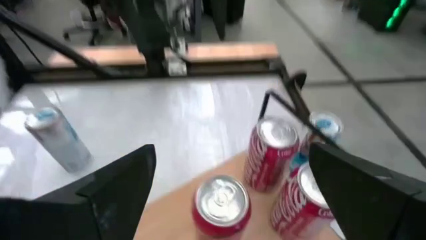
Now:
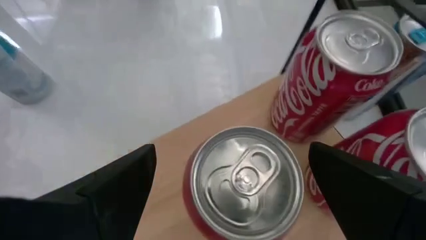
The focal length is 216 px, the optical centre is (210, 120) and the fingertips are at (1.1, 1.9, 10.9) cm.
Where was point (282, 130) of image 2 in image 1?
[251, 183]
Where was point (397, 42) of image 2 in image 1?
[296, 130]
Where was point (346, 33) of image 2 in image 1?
[271, 127]
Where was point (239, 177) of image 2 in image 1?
[218, 197]
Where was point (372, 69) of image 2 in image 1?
[284, 144]
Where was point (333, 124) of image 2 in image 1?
[281, 177]
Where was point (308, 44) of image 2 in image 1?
[254, 133]
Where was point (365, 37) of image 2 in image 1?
[280, 128]
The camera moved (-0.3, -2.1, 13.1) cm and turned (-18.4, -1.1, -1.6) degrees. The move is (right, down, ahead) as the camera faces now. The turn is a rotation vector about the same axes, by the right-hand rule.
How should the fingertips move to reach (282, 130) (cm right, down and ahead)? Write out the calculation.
Same point in image 1: (251, 183)
Lens distortion: small
Without the rotation = (251, 183) rotated by (18.4, 1.1, 1.6) degrees = (253, 113)
Shift in x = 253 - 282 = -29 px
Pixels from centre = 253 - 210 = 43 px
Depth = (focal length × move right - pixels from centre × move ahead) / shift = (216 × (-0.3) - 43 × 13.1) / (-29) = (-64.8 - 563.3) / (-29) = -628.1 / (-29) = 21.7 cm
Right of the camera = (x - centre x) × depth / focal length = (282 - 210) × 21.7 / 216 = 7.2 cm
Down from the camera = (y - centre y) × depth / focal length = (130 - 120) × 21.7 / 216 = 1.0 cm
From the fingertips = (right, down, depth) - fingertips = (7.2, 1.0, 21.7) - (1.1, 1.9, 10.9) = (6.1, -0.9, 10.8) cm
Between the fingers? no
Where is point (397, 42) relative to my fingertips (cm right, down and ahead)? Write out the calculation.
Same point in image 1: (296, 130)
Lens distortion: small
Without the rotation = (296, 130) rotated by (18.4, 1.1, 1.6) degrees = (305, 62)
Shift in x = 305 - 397 = -92 px
Pixels from centre = 305 - 210 = 95 px
Depth = (focal length × move right - pixels from centre × move ahead) / shift = (216 × (-0.3) - 95 × 13.1) / (-92) = (-64.8 - 1244.5) / (-92) = -1309.3 / (-92) = 14.2 cm
Right of the camera ≈ 12.5 cm
Down from the camera ≈ -5.2 cm
From the fingertips = (right, down, depth) - fingertips = (12.5, -5.2, 14.2) - (1.1, 1.9, 10.9) = (11.4, -7.1, 3.3) cm
Between the fingers? no
